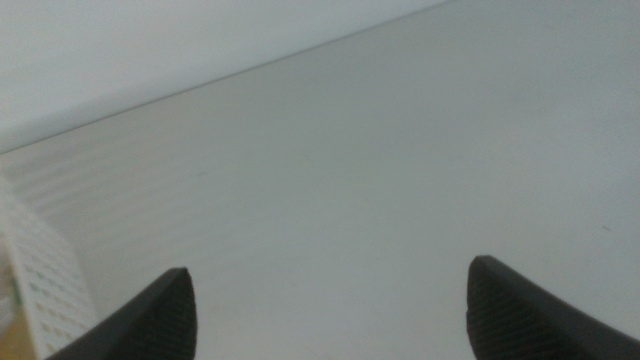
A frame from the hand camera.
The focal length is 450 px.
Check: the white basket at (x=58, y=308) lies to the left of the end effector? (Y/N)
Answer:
Y
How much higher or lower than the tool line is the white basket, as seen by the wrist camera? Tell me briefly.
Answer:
Roughly 13.7 centimetres down.
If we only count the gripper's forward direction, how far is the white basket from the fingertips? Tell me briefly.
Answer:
About 17.4 centimetres.
